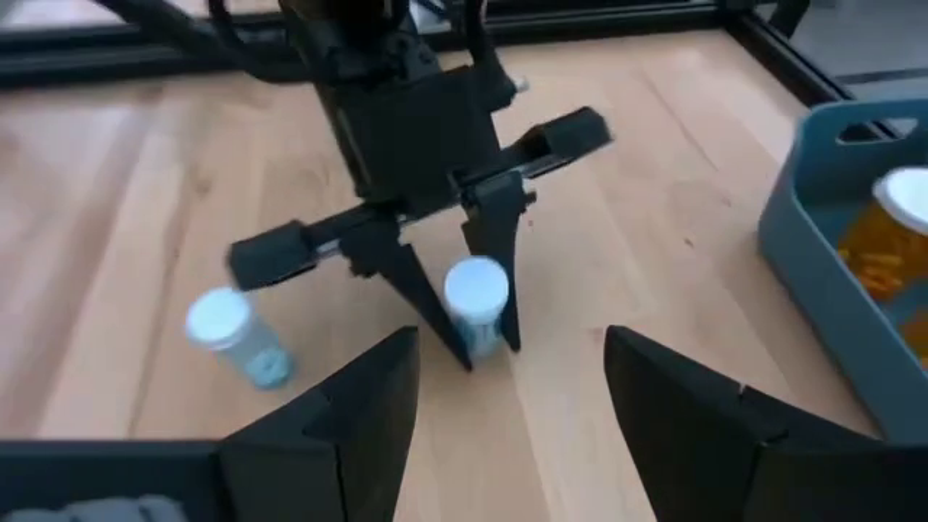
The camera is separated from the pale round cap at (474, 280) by 0.195m.
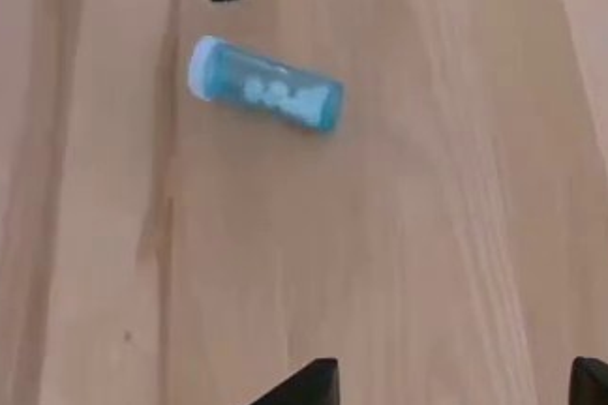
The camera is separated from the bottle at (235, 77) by 0.261m.
